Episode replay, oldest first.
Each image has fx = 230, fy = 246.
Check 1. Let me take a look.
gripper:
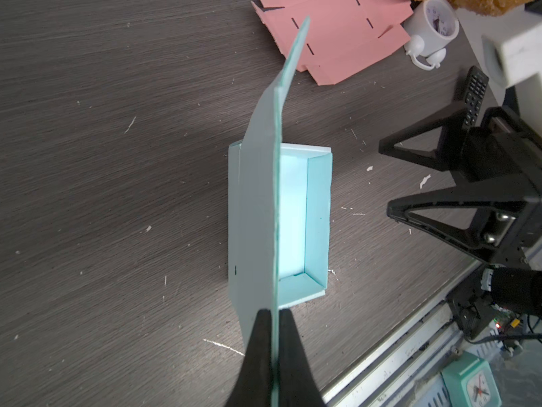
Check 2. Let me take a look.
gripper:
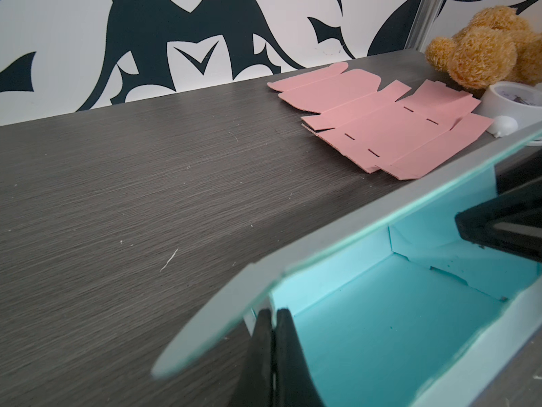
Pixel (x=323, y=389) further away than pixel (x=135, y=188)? No
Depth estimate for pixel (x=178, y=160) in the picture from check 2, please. 0.307 m
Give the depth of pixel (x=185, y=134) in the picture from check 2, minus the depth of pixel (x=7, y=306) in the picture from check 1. 0.122 m
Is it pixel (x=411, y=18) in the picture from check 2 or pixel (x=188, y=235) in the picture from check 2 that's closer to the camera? Pixel (x=188, y=235) in the picture from check 2
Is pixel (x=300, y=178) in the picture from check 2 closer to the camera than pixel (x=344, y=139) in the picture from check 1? Yes
